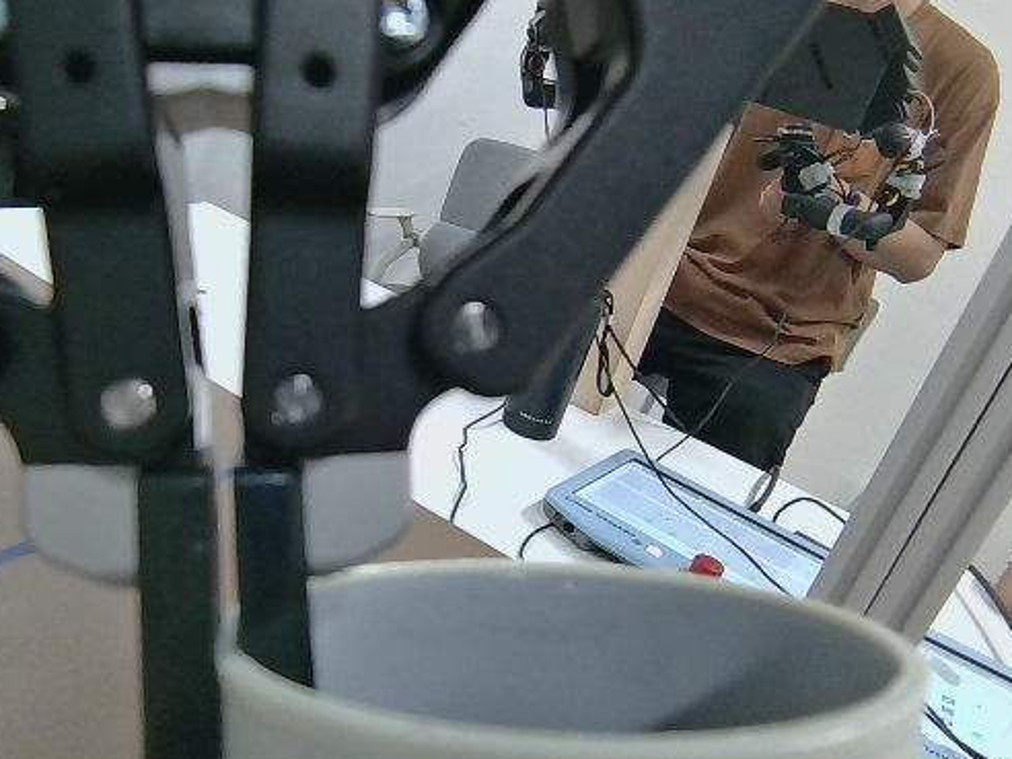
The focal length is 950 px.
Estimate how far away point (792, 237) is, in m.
1.47
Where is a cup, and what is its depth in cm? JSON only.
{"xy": [525, 739], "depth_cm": 8.3}
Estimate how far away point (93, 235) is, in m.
0.10
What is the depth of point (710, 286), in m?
1.51
